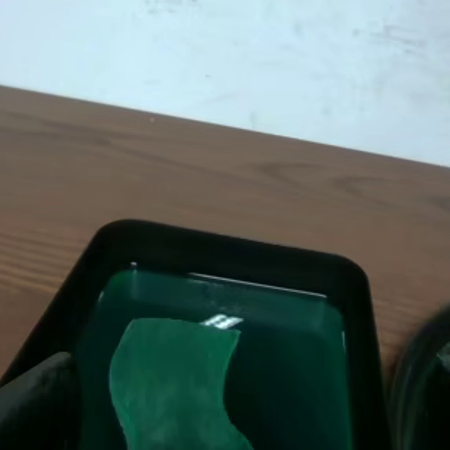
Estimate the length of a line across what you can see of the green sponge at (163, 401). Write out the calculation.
Physical span: about 5.5 cm
Opposite edges: (114, 408), (223, 393)
Apparent span = sqrt((223 - 114)^2 + (408 - 393)^2) = 110 px
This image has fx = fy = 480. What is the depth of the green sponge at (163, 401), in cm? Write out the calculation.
Distance from the camera = focal length * physical span / apparent span = 480 * 5.5 / 110 = 24.0 cm
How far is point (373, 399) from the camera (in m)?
0.27
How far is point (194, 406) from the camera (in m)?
0.24
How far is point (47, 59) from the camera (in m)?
0.57
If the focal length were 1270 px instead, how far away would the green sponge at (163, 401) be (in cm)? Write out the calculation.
Distance from the camera = focal length * physical span / apparent span = 1270 * 5.5 / 110 = 63.5 cm
